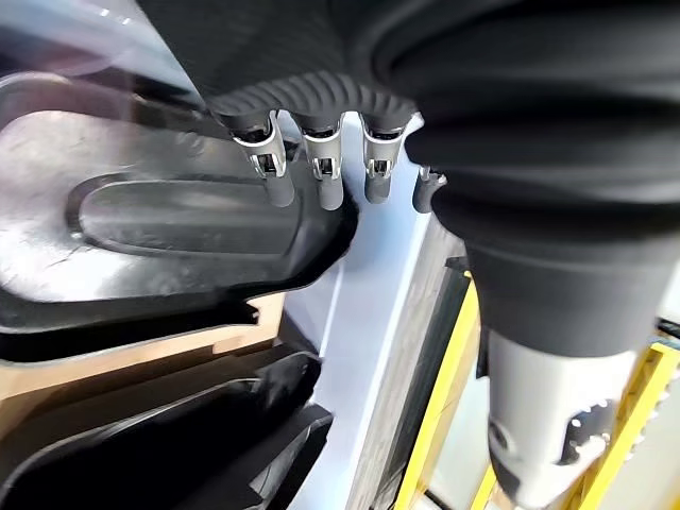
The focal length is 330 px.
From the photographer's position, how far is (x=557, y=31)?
0.040 m

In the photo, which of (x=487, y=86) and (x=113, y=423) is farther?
(x=113, y=423)

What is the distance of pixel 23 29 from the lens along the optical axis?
0.534 ft

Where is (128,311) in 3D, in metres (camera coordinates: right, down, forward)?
(-0.164, 0.028, 0.250)

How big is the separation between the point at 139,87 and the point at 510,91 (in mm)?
254

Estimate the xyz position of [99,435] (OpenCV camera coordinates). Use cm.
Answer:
(-18.2, 11.8, 24.5)

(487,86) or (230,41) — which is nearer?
(487,86)

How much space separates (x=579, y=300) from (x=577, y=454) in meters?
0.033

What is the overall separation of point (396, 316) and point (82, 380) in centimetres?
31.9

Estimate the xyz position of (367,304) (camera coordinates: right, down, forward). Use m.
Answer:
(0.026, 0.040, 0.442)

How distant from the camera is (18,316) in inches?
7.80

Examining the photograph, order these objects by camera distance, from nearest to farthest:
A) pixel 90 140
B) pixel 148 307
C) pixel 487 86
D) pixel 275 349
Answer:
pixel 487 86, pixel 90 140, pixel 148 307, pixel 275 349

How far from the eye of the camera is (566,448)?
0.062 meters

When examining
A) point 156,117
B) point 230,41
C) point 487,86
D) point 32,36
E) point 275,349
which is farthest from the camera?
point 275,349

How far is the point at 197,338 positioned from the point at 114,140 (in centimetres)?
18.6

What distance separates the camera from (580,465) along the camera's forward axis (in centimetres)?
6.3

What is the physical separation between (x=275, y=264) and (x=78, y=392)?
0.200m

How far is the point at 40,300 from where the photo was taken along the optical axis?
8.22 inches

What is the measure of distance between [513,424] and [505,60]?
0.206 feet

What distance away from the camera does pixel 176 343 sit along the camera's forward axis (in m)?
0.312

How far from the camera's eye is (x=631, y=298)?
0.048m

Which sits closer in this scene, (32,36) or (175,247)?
(32,36)

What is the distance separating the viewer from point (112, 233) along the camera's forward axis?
0.765ft
